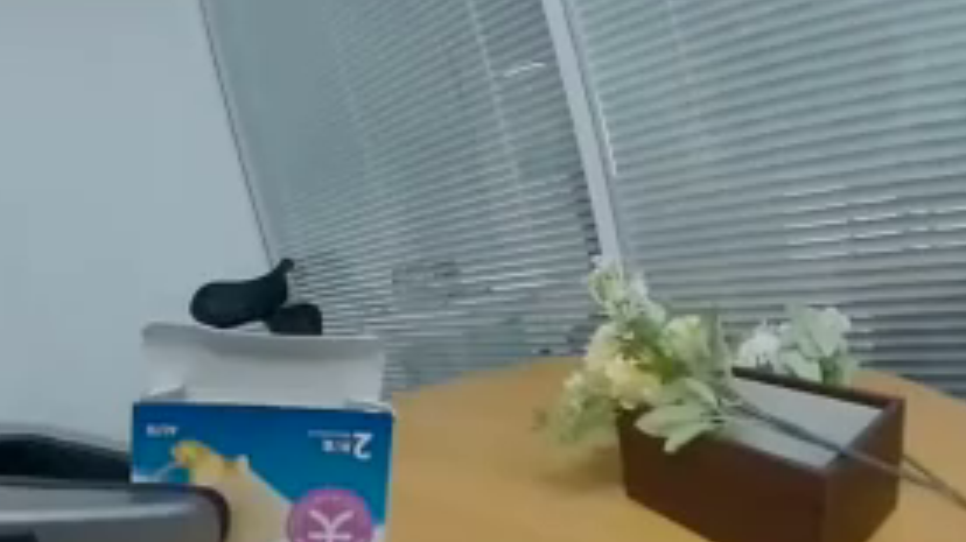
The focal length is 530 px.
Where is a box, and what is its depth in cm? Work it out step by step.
Pixel: (285, 424)
Opposite edges: (134, 475), (390, 475)
Apparent size = 390 - 134 = 256 px
Actual size ≈ 8.4 cm
Depth = focal length * actual size / apparent size = 530 * 8.4 / 256 = 17.4 cm
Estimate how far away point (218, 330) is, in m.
0.163
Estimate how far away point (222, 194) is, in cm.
153.8
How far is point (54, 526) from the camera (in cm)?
11.8
